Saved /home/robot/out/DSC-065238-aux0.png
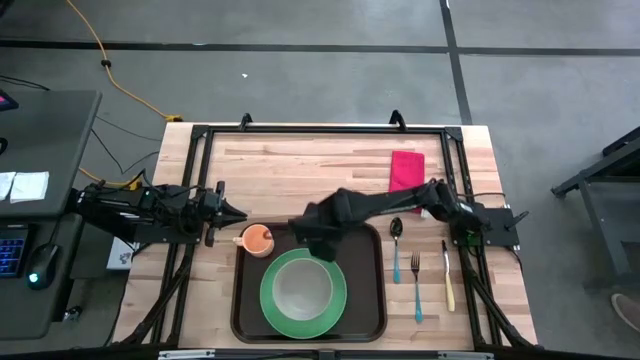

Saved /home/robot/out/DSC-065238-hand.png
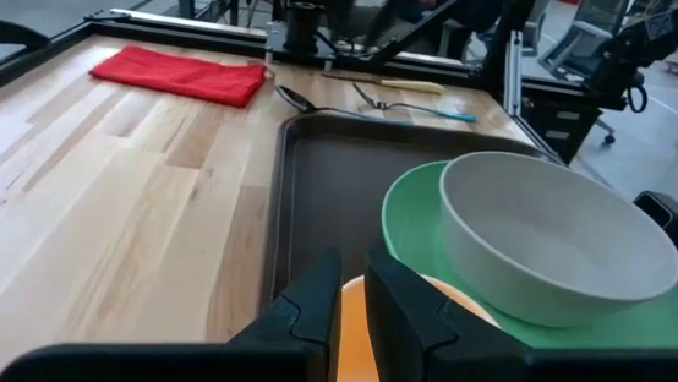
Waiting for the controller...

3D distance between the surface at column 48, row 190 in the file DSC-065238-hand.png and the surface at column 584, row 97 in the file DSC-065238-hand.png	0.911 meters
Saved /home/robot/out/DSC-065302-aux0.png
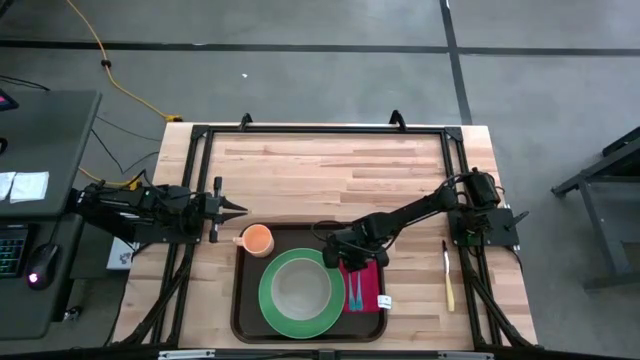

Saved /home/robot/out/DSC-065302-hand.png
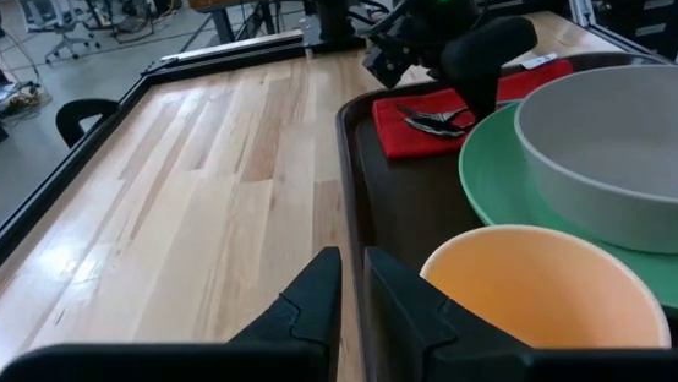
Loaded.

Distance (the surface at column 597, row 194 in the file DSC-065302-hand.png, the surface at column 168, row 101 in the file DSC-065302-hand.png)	0.648 meters
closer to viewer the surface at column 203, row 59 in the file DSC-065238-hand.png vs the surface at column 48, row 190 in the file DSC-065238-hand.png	the surface at column 48, row 190 in the file DSC-065238-hand.png
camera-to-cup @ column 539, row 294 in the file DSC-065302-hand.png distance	0.193 meters
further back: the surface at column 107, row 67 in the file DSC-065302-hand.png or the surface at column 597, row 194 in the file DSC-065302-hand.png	the surface at column 107, row 67 in the file DSC-065302-hand.png
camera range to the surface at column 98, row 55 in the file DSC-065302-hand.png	4.207 meters
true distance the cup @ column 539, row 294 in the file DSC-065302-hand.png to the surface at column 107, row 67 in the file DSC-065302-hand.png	4.463 meters
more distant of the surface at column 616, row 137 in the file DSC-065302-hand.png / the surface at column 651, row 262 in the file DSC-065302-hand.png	the surface at column 616, row 137 in the file DSC-065302-hand.png
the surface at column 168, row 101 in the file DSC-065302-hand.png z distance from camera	0.676 meters
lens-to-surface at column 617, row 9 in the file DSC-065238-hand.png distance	2.888 meters
